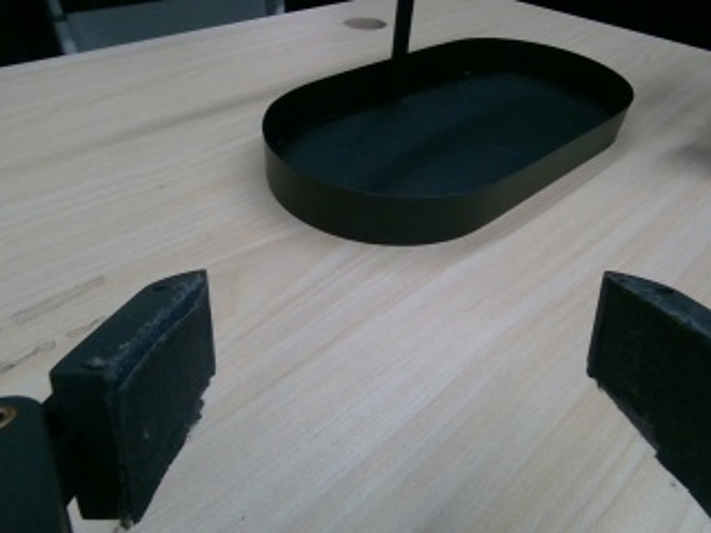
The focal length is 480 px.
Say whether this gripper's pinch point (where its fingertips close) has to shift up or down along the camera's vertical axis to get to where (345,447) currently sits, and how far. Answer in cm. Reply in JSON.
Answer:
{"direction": "down", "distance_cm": 5.7}

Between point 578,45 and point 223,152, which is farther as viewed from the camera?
point 578,45

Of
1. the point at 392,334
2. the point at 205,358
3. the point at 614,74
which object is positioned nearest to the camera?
the point at 205,358

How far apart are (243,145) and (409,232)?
0.477 ft

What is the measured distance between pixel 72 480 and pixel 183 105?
0.35m

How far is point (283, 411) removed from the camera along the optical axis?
181 millimetres

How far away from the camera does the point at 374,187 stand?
28.9 centimetres

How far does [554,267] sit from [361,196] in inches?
4.16

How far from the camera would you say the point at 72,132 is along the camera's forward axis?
33.2cm

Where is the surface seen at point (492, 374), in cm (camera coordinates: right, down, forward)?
(5.6, 4.4, 19.6)

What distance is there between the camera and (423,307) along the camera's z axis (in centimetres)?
22.3

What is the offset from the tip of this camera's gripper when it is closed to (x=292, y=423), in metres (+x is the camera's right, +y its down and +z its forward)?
(-0.034, 0.050, 0.064)

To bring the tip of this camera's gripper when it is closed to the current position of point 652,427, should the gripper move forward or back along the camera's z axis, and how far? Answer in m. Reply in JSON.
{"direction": "back", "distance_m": 0.034}

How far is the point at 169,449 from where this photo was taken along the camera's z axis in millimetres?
79

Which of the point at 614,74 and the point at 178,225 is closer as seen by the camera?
the point at 178,225

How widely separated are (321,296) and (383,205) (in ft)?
0.18

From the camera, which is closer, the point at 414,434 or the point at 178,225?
the point at 414,434

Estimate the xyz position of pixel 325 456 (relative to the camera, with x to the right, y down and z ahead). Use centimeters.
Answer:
(-1.1, 6.6, 16.8)

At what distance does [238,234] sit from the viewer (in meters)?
0.26

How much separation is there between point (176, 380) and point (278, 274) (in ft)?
0.51

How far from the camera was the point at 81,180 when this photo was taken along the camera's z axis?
288 mm

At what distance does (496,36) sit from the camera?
52.5 centimetres

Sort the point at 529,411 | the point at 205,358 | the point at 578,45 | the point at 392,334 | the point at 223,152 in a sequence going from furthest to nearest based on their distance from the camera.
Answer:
the point at 578,45
the point at 223,152
the point at 392,334
the point at 529,411
the point at 205,358

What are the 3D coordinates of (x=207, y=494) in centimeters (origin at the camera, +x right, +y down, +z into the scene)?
(-4.8, 7.4, 15.7)

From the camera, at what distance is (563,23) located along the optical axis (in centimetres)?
57.6

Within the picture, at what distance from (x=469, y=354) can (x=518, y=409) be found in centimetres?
3.0

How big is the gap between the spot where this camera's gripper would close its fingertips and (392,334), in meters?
0.10
